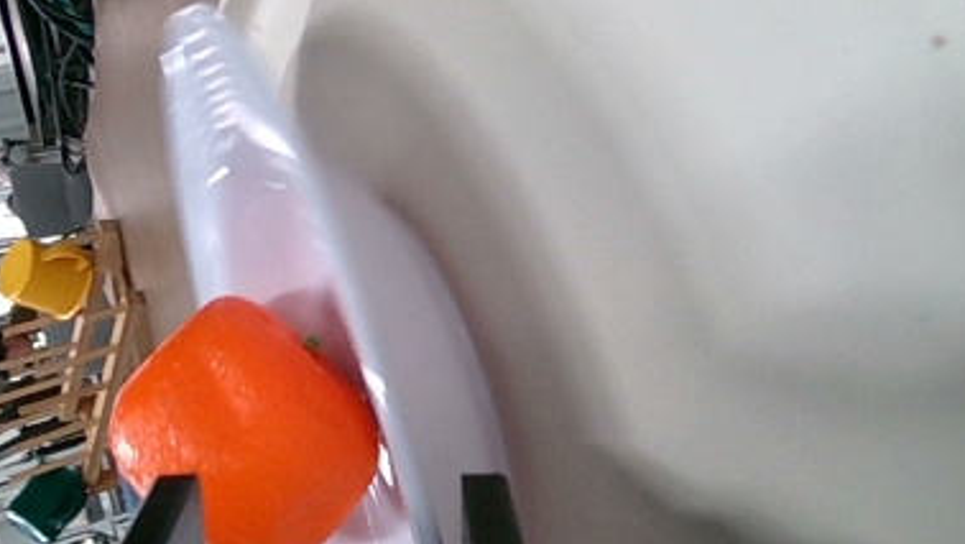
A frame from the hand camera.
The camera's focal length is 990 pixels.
> Do I correct left or right to get aligned with the small bright orange-red orange?
left
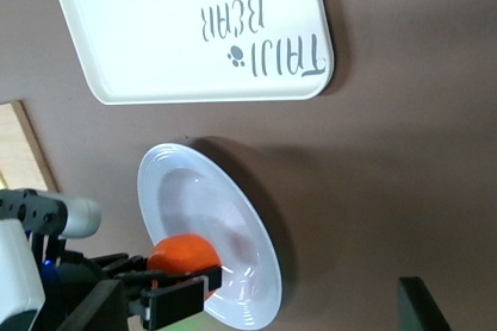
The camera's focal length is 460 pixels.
> Do I correct left or right to get aligned with the plate located at column 186, row 193?
left
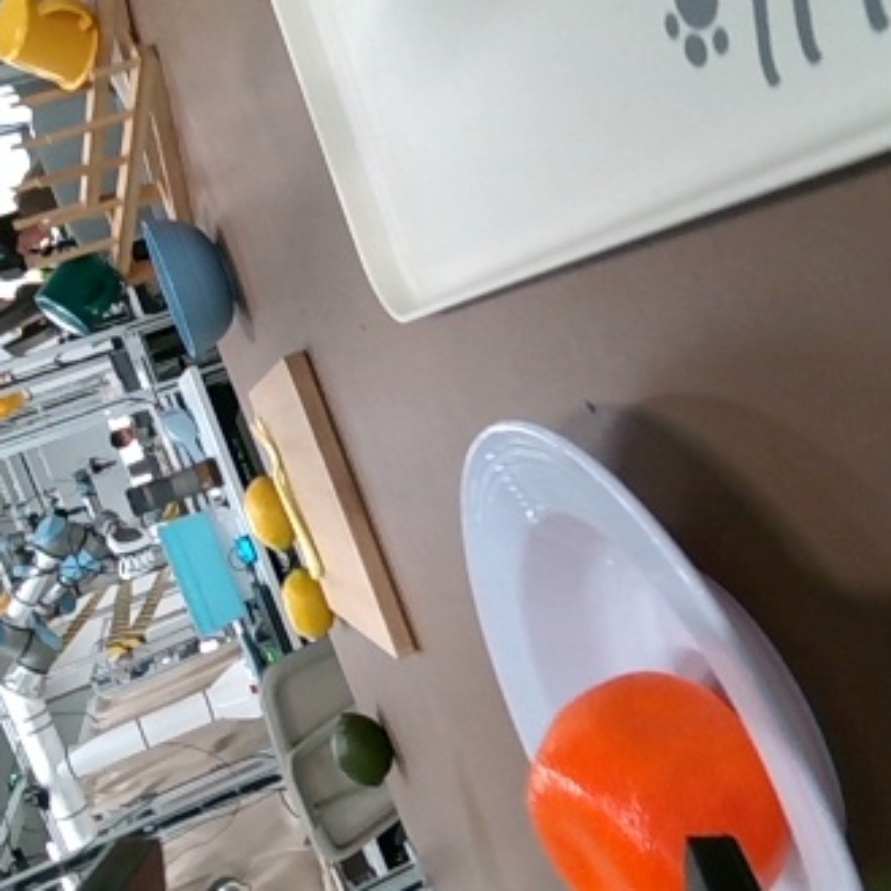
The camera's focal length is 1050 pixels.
> Do I correct left or right to get aligned with the small bright orange-red orange?
right
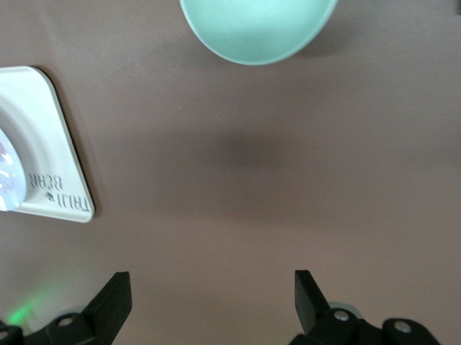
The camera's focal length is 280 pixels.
> Do I correct left or right to get aligned with the green bowl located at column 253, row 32?
right
